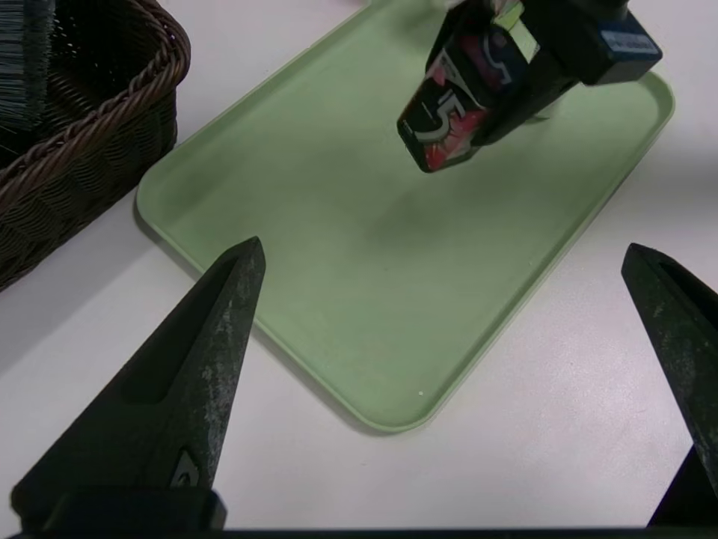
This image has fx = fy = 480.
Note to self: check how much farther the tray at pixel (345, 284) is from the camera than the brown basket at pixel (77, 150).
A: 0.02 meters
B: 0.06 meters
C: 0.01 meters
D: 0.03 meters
B: 0.06 meters
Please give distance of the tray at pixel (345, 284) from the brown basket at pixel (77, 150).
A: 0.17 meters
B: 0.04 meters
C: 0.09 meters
A: 0.17 meters
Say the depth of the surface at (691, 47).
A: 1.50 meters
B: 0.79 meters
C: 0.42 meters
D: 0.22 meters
C: 0.42 meters
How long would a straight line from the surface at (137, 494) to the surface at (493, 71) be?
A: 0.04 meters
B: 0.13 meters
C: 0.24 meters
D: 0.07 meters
C: 0.24 meters
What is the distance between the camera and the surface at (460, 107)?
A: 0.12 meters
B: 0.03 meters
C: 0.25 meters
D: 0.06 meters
C: 0.25 meters
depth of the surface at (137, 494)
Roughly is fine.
0.06 meters.
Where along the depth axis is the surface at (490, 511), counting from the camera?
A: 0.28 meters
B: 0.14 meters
A: 0.28 meters
